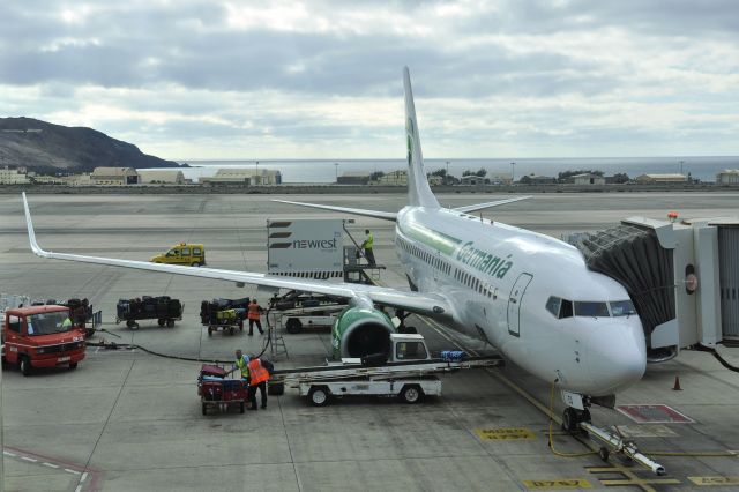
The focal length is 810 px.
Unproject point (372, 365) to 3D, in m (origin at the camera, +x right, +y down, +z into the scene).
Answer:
(0.08, 3.19, 21.50)

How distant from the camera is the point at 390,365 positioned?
21.4 metres

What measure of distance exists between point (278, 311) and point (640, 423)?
16738mm

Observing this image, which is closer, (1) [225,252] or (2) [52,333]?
(2) [52,333]

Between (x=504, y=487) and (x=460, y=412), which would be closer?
(x=504, y=487)

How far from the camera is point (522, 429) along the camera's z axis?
18.8 meters

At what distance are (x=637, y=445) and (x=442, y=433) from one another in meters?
4.28

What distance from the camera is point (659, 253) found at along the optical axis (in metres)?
17.6

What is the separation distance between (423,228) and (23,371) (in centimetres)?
1578

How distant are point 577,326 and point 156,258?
3978cm

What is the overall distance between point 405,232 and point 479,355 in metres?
9.82

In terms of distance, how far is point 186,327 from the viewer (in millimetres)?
31734

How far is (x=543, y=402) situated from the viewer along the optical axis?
20969 mm

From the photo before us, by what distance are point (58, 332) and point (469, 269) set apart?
12.8 metres

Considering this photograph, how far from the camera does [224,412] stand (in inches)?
795

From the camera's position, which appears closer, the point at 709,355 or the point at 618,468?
the point at 618,468

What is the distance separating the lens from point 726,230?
17984 millimetres

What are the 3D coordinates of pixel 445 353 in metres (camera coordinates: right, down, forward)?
(2.07, 2.96, 22.11)

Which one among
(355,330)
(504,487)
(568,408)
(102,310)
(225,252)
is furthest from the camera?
(225,252)

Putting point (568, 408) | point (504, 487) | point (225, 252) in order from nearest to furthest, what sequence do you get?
point (504, 487) → point (568, 408) → point (225, 252)

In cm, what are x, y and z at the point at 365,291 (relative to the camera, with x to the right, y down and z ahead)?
(-13, 150, 2655)

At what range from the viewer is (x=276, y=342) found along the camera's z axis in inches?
1102

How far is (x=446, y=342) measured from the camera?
94.4ft
